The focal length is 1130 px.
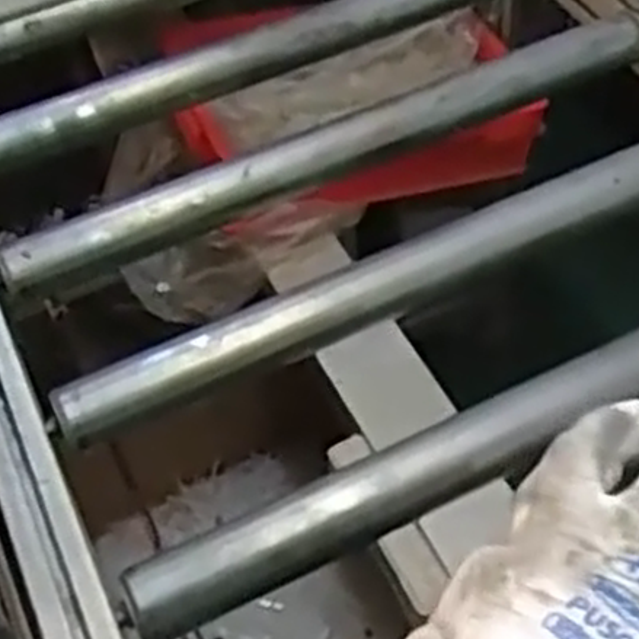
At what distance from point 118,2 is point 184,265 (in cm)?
29.8

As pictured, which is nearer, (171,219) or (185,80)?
(171,219)

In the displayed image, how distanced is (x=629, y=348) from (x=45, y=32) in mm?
658

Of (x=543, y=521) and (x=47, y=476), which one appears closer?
(x=543, y=521)

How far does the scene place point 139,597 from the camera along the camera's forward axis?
2.244 ft

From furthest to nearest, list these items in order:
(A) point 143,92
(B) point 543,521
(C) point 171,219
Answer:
(A) point 143,92
(C) point 171,219
(B) point 543,521

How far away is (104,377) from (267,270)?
0.36 meters

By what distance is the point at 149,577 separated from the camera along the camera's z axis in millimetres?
692

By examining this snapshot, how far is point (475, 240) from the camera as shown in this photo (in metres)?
0.85

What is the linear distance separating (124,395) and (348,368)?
299 millimetres

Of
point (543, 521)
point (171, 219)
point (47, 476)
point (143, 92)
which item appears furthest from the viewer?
point (143, 92)

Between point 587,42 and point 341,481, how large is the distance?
0.49 m

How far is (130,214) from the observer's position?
2.923 feet

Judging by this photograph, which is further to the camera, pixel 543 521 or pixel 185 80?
pixel 185 80

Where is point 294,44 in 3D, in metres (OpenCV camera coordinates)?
(-0.024, -0.264, 1.059)

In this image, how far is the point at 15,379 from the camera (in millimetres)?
774

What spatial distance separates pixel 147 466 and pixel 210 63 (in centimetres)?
56.0

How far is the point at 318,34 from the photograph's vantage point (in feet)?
3.45

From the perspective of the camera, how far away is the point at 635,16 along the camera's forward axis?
1006mm

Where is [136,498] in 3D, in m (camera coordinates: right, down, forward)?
(-0.224, 0.216, 1.405)

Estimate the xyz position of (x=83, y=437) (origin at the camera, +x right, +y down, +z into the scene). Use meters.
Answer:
(-0.161, 0.079, 0.782)

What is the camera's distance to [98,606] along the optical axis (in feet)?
2.20

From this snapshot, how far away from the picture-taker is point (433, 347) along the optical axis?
148.0cm
